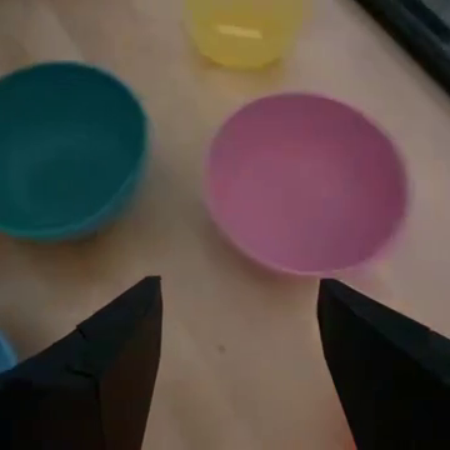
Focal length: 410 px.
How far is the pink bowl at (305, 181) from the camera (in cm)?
32.7
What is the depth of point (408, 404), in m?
0.06
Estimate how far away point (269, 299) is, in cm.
33.1
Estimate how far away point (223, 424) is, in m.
0.29
